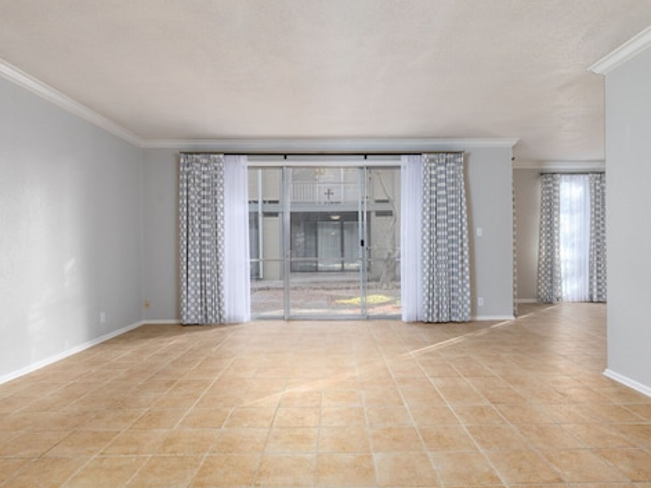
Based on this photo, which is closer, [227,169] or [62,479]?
[62,479]

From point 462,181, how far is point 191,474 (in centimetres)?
488

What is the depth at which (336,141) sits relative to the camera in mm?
5712

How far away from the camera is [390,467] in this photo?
2.03 metres

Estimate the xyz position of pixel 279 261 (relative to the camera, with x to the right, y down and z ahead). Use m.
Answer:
(-0.65, 0.26, 6.04)

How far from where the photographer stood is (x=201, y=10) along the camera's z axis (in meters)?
2.57

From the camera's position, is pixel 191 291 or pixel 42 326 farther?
pixel 191 291

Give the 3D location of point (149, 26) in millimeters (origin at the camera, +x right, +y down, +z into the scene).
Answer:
(-1151, -1426, 2780)

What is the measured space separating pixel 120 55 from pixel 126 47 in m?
0.18

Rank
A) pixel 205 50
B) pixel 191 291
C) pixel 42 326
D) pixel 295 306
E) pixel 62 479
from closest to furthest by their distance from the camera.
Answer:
pixel 62 479 < pixel 205 50 < pixel 42 326 < pixel 191 291 < pixel 295 306

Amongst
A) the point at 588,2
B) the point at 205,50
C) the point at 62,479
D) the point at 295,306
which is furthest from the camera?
the point at 295,306

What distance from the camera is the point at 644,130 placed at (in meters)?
2.89

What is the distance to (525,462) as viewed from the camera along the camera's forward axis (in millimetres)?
2056

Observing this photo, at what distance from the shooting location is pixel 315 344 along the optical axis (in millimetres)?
4552

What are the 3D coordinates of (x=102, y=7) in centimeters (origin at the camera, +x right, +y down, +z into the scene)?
(-134, -142, 255)

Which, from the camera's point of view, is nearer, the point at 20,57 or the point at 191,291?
the point at 20,57

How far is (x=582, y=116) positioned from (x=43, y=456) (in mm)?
5739

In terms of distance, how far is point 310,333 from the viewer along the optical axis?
508 cm

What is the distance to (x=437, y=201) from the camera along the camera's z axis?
571 centimetres

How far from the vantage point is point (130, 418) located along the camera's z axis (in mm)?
2699

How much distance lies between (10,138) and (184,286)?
2707 millimetres

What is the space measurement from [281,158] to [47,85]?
2747mm

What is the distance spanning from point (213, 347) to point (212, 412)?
71.5 inches
